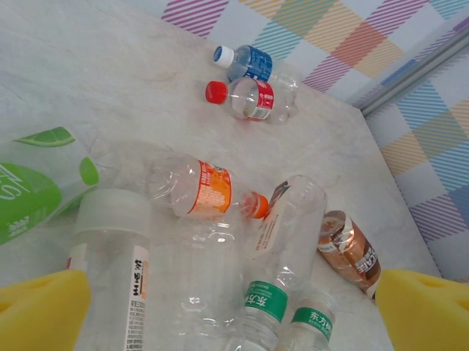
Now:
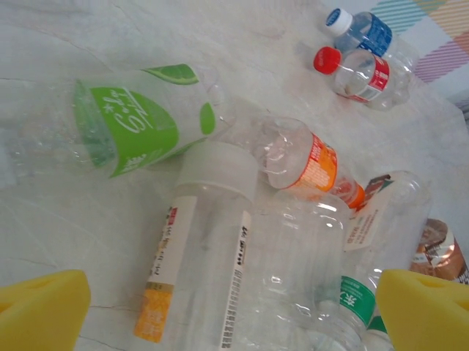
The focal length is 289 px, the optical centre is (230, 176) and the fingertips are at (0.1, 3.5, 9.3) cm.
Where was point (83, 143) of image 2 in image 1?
out of view
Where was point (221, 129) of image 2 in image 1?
[111, 175]
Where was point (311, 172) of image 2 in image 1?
[204, 196]
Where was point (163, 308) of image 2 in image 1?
out of view
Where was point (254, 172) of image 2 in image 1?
[146, 208]
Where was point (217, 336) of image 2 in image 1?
out of view
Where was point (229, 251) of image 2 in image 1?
[124, 285]
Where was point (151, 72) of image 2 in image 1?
[24, 141]
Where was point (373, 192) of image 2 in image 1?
[275, 199]
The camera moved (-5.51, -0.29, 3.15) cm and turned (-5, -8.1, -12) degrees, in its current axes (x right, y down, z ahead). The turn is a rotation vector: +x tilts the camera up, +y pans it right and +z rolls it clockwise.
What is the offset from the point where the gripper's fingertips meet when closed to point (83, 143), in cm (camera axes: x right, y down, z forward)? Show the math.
Match in image 1: out of view, so can't triangulate
Depth by eye ~ 15.0 cm
Right of the camera = (x - centre x) * depth / focal length = (83 - 230) * 15.0 / 289 = -7.6 cm
Down from the camera = (y - centre y) * depth / focal length = (143 - 176) * 15.0 / 289 = -1.7 cm
Offset = (right, down, depth) - fingertips = (-7.6, -1.7, 15.0) - (0.1, 3.5, 9.3) = (-7.7, -5.2, 5.7) cm
If I closed now, would that point be between the fingertips? no
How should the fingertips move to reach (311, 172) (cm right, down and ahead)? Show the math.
Match in image 1: (204, 196)
Lens distortion: small
Corrected for the turn = (204, 196) rotated by (5, 8.1, 12) degrees = (244, 169)
Shift in x = 244 - 311 = -67 px
Pixels from centre = 244 - 230 = 14 px
Depth = (focal length * move right - pixels from centre * move ahead) / shift = (289 * (-5.51) - 14 * 3.15) / (-67) = (-1592.39 - 44.1) / (-67) = -1636.49 / (-67) = 24.4 cm
Right of the camera = (x - centre x) * depth / focal length = (311 - 230) * 24.4 / 289 = 6.8 cm
Down from the camera = (y - centre y) * depth / focal length = (172 - 176) * 24.4 / 289 = -0.3 cm
Offset = (right, down, depth) - fingertips = (6.8, -0.3, 24.4) - (0.1, 3.5, 9.3) = (6.7, -3.8, 15.1) cm
If I closed now, would that point be between the fingertips? no
